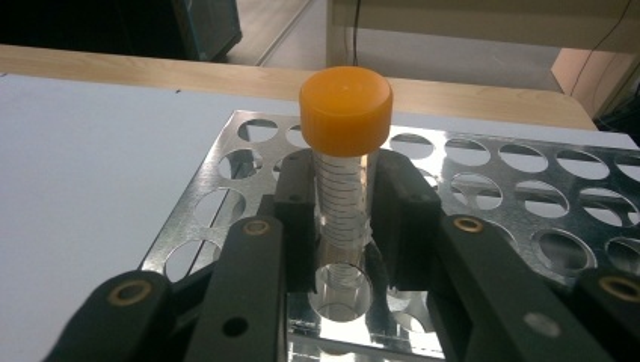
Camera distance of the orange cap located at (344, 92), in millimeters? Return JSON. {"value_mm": 65}
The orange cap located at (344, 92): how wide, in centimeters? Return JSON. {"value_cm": 1.8}
